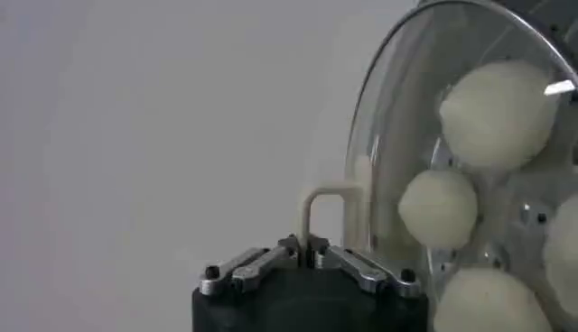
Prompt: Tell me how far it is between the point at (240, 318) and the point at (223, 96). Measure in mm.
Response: ~468 millimeters.

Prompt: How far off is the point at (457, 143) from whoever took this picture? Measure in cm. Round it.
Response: ~19 centimeters.

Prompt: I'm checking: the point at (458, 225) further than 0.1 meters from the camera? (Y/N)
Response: Y.

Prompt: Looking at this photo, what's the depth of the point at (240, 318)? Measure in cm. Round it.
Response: ~10 centimeters.

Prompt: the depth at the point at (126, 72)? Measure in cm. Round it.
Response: ~51 centimeters.

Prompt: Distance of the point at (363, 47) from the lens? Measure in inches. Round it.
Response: ~20 inches.

